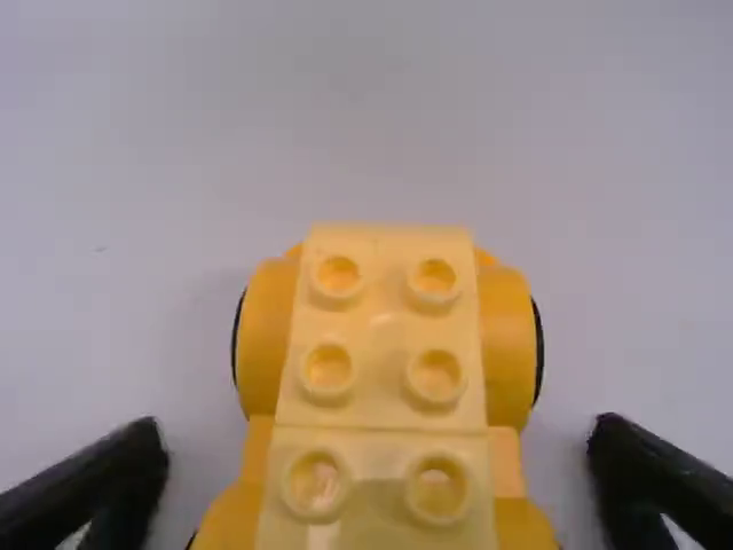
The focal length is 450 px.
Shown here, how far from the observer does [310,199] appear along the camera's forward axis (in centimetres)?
14.3

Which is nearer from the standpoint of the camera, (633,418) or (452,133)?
(633,418)

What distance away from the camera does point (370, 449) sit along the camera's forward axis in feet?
0.214

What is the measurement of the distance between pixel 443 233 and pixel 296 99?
0.367 ft

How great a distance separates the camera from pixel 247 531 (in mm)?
65

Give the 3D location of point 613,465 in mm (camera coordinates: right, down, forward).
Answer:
(46, 36, 86)

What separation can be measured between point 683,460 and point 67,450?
0.125m

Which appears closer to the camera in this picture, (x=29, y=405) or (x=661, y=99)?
(x=29, y=405)

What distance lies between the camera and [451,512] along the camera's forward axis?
0.201 ft

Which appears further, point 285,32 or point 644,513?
point 285,32

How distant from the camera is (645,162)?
0.496 ft

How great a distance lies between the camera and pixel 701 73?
0.177 m

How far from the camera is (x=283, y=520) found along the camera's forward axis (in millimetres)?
60

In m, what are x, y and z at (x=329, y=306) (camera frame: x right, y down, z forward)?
(-0.008, 0.005, 0.078)

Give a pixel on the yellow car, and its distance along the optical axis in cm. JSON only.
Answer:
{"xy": [385, 378], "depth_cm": 7.1}

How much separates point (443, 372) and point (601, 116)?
0.139 m

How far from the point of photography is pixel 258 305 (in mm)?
85

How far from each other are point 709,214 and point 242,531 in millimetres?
155
